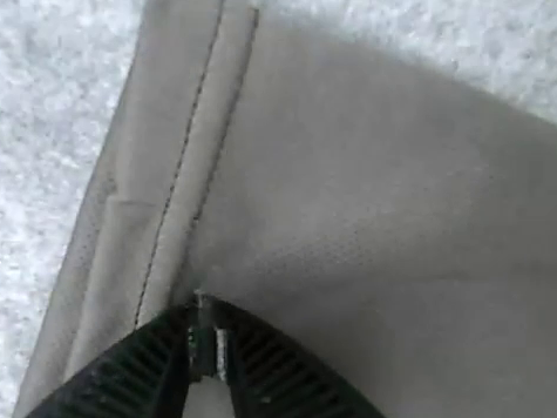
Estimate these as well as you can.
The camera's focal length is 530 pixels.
depth of the spot at <189, 299> = 11cm
lens-to-spot at <481, 118> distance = 11cm
the spot at <236, 2> distance to camera = 10cm
the spot at <15, 404> z distance from camera = 12cm
estimated depth of the spot at <183, 305> = 11cm
sensor-to-spot at <461, 14> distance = 11cm
